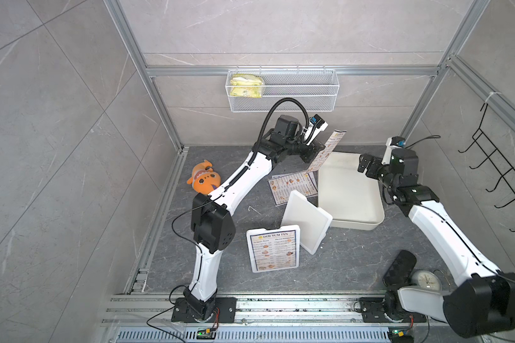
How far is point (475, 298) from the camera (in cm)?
38.9
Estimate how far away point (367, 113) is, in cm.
112.5
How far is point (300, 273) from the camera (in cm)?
82.9
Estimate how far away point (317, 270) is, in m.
0.84
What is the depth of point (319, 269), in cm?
83.9
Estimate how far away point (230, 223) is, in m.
0.52
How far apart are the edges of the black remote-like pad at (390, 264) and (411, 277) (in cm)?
7.3
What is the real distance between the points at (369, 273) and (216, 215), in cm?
63.2
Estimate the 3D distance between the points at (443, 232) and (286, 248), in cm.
44.6
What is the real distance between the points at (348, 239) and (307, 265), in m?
0.20
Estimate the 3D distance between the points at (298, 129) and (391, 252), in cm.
60.2
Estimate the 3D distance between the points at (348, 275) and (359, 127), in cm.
70.7
